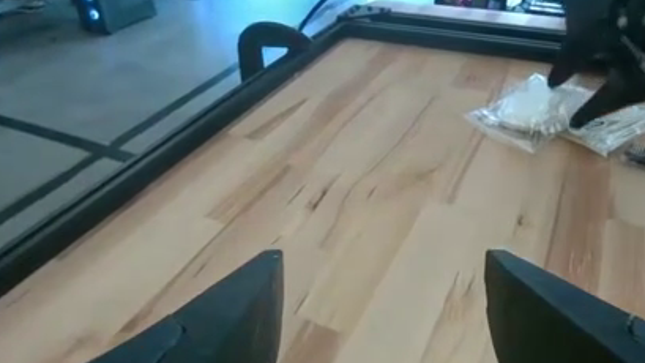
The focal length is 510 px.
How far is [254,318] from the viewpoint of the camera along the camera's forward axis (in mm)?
80

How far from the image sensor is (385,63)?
64.4 cm

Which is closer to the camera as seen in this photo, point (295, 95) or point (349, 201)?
point (349, 201)

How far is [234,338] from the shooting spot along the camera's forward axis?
7.0 cm

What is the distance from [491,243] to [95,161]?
82.50 inches

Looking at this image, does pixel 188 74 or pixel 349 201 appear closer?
pixel 349 201

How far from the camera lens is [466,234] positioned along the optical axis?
1.226ft

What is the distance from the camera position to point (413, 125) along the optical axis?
51.0 cm

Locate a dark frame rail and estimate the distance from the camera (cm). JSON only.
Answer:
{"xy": [316, 43], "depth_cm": 66.9}

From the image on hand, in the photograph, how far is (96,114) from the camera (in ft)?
8.257

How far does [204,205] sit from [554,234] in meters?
0.273

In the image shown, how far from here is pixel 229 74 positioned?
2818mm

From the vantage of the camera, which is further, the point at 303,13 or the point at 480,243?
the point at 303,13

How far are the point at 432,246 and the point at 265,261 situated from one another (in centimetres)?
28.4

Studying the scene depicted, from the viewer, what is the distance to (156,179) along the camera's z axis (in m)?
0.459

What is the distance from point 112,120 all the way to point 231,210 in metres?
2.260

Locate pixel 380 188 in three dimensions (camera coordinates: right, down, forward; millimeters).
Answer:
(49, 6, 428)

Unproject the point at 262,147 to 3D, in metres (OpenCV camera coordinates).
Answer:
(-0.057, -0.032, 0.493)
